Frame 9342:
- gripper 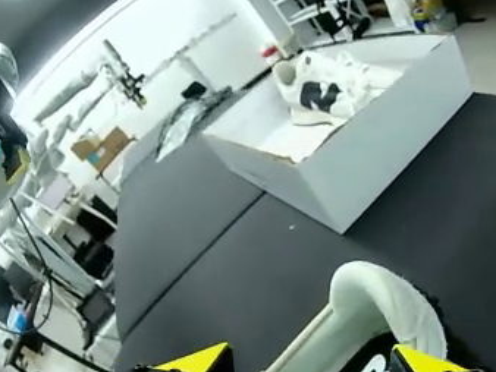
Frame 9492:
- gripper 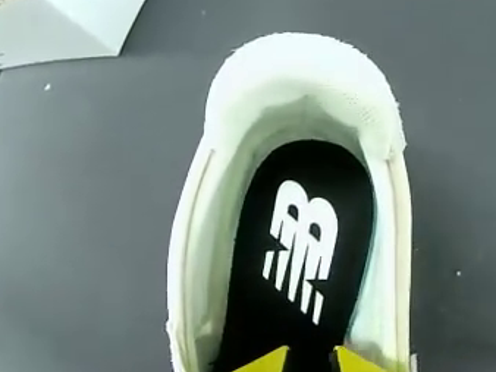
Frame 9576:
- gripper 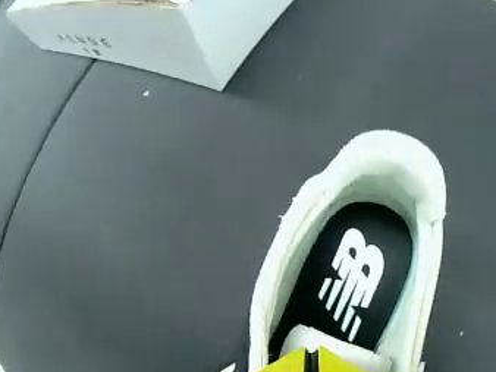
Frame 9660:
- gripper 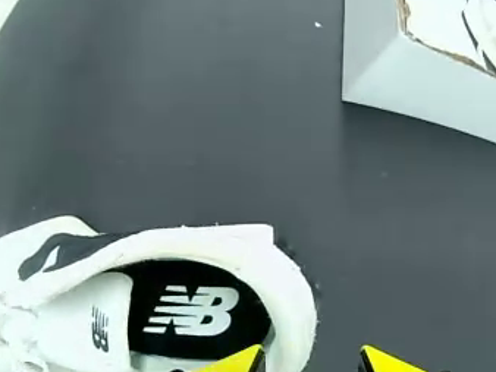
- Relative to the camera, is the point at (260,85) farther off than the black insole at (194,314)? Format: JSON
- {"value": true}
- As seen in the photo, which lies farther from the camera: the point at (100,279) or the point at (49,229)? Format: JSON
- {"value": "point at (49,229)"}
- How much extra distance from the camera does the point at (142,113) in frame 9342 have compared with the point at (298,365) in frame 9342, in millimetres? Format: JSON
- {"value_mm": 3864}
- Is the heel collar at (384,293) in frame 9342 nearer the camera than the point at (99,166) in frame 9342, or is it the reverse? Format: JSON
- {"value": "heel collar at (384,293) in frame 9342"}
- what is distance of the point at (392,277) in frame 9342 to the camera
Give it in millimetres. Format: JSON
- {"value_mm": 120}
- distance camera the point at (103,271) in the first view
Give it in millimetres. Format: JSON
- {"value_mm": 2161}
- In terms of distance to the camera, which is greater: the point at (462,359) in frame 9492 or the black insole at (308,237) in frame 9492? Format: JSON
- {"value": "point at (462,359) in frame 9492"}
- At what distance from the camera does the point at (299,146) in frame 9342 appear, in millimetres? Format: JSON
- {"value_mm": 532}
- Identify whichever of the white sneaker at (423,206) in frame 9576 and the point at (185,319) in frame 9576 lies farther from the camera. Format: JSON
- {"value": "point at (185,319) in frame 9576"}
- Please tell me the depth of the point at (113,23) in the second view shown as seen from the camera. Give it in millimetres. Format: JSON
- {"value_mm": 187}
